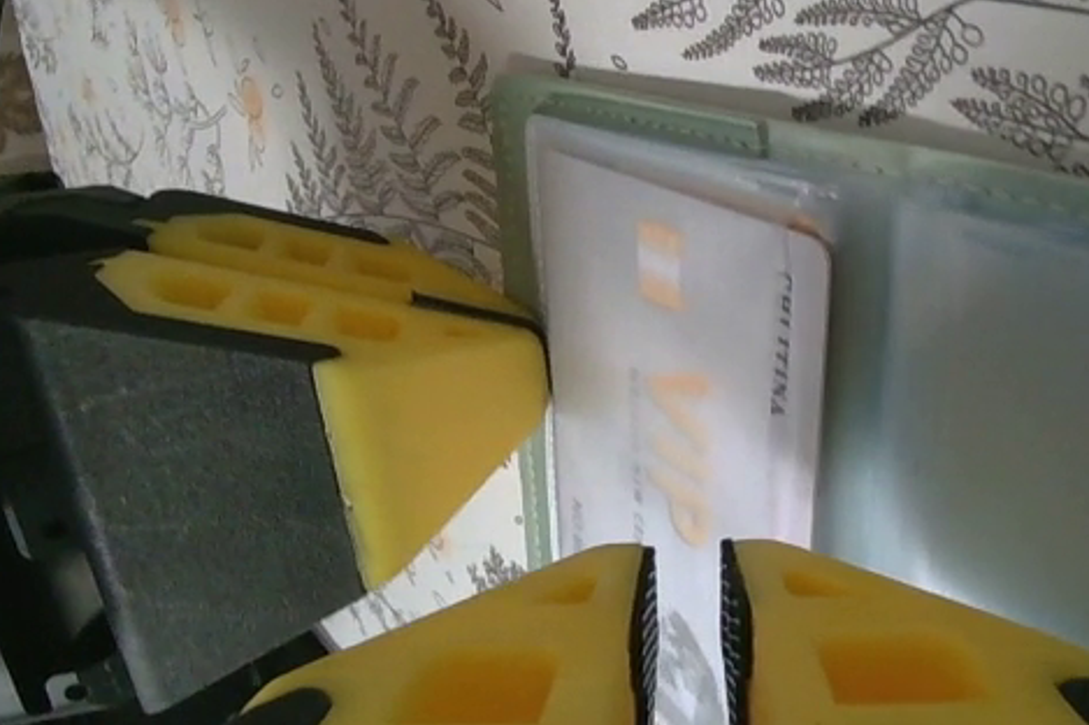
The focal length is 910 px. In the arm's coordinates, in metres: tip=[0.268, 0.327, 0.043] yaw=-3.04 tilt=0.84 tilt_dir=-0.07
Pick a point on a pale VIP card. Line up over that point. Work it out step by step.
Pale VIP card: at (704, 375)
Where the gripper would land: (838, 487)
Offset right in the image ≈ -0.022 m
Offset up in the image ≈ 0.007 m
Image right, in the arm's axes = (cos(yaw), sin(yaw)) = (cos(-3.04), sin(-3.04)) = (-0.995, -0.101)
Image up, in the arm's axes = (-sin(yaw), cos(yaw)) = (0.101, -0.995)
Move = offset right * image right + offset up * image up = -0.022 * (-0.995, -0.101) + 0.007 * (0.101, -0.995) = (0.023, -0.005) m
New position = tip + move = (0.268, 0.327) + (0.023, -0.005) = (0.291, 0.322) m
Length of the move = sqrt(0.023^2 + (-0.005)^2) = 0.024 m
Lined up before the move (within 0.02 m)? 0.024 >= 0.02, so no
